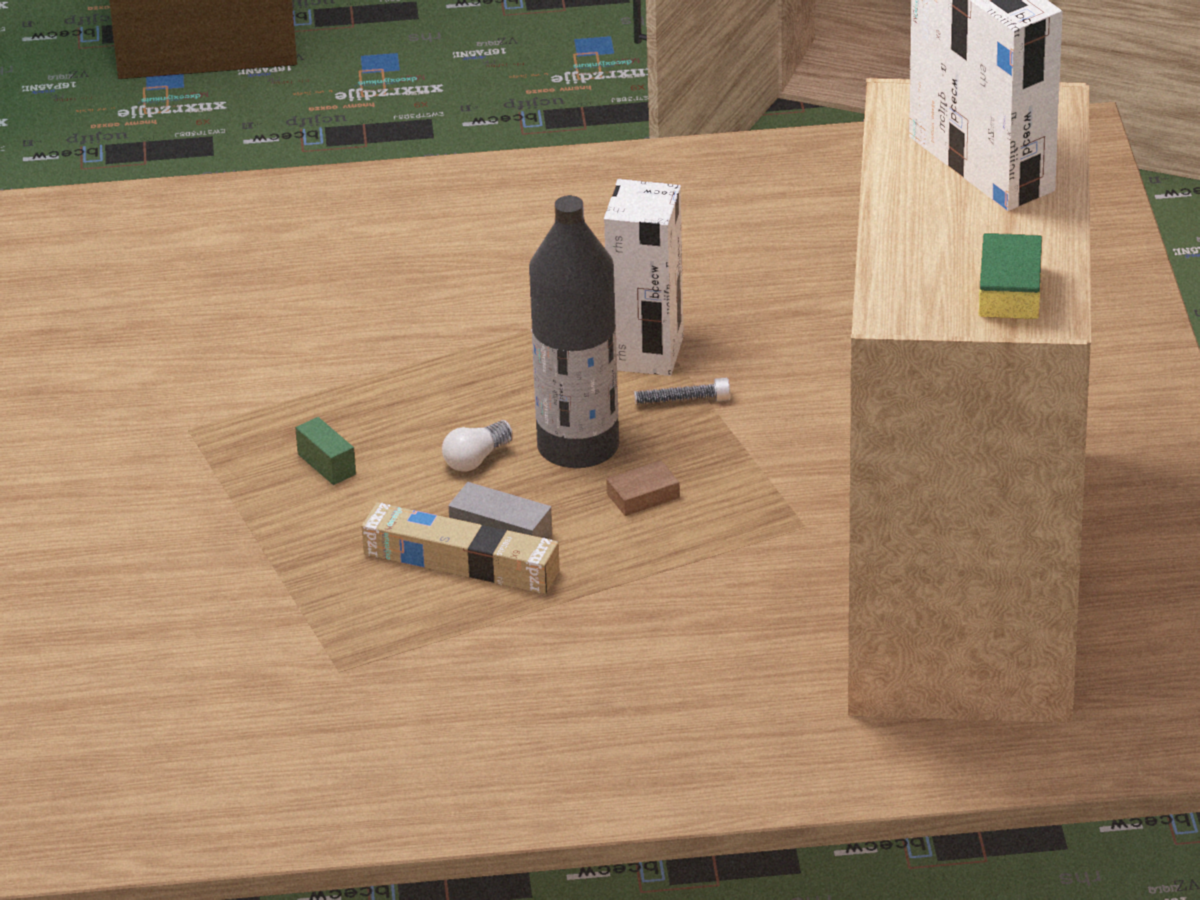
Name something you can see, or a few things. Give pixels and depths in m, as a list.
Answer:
- box (461,548): 4.707 m

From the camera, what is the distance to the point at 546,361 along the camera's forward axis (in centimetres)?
479.1

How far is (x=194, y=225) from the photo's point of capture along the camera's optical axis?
206.06 inches

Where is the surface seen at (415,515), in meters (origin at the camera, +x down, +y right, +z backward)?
(0.068, -0.190, -4.748)

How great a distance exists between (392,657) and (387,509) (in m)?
0.192

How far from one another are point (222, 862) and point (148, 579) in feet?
1.438

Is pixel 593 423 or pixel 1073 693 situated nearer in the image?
pixel 1073 693

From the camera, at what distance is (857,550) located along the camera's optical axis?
4.414 metres

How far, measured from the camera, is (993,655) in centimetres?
448.3

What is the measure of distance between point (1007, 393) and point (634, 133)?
2.360 meters

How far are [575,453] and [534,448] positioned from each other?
6.0cm

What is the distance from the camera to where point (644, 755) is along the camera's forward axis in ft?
14.790

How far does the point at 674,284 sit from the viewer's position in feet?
16.226

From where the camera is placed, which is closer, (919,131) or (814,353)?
(919,131)

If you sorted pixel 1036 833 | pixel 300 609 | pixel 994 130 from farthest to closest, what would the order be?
pixel 1036 833
pixel 300 609
pixel 994 130

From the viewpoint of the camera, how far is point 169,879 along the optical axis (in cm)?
438.8

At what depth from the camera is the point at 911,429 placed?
4318 millimetres

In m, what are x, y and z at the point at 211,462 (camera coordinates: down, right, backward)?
(0.013, -0.413, -4.890)
